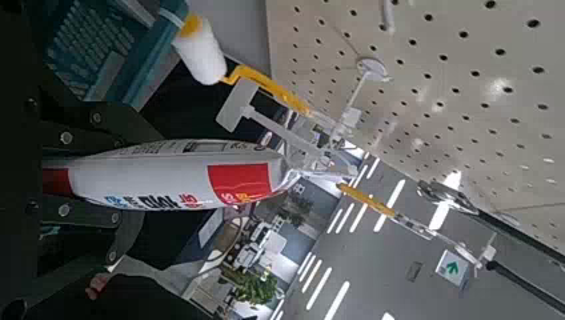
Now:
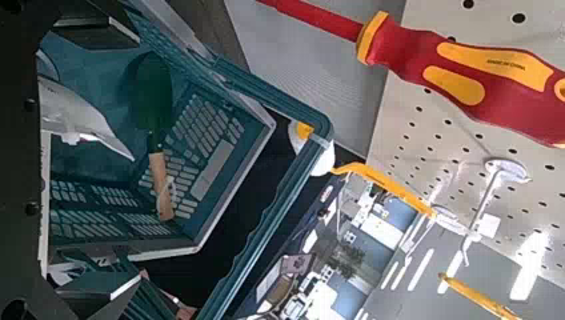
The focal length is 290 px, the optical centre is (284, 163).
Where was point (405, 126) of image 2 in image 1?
[291, 32]
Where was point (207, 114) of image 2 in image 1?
[92, 23]
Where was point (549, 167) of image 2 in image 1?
[399, 61]
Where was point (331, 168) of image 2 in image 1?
[221, 77]
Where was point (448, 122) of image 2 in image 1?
[321, 21]
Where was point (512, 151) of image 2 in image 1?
[373, 48]
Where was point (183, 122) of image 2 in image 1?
[66, 32]
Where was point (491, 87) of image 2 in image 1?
out of view
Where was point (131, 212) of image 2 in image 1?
hidden
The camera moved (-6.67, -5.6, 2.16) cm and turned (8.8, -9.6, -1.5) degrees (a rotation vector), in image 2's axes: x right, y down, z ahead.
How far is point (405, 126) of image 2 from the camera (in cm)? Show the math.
In image 1: (291, 32)
Lens distortion: small
Corrected for the turn = (291, 32) rotated by (-8.8, 9.6, 1.5) degrees = (341, 82)
Disparity in x = 341 - 405 = -64 px
Pixels from centre = 341 - 284 = 57 px
Depth = (focal length * move right - pixels from centre * move ahead) / disparity = (290 * (-6.67) - 57 * 2.16) / (-64) = (-1934.3 - 123.12) / (-64) = -2057.42 / (-64) = 32.1 cm
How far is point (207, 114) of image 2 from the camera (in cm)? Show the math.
In image 1: (92, 23)
Lens distortion: small
Corrected for the turn = (92, 23) rotated by (-8.8, 9.6, 1.5) degrees = (166, 80)
Disparity in x = 166 - 207 = -41 px
Pixels from centre = 166 - 284 = -118 px
Depth = (focal length * move right - pixels from centre * move ahead) / disparity = (290 * (-6.67) - (-118) * 2.16) / (-41) = (-1934.3 - (-254.88)) / (-41) = -1679.42 / (-41) = 41.0 cm
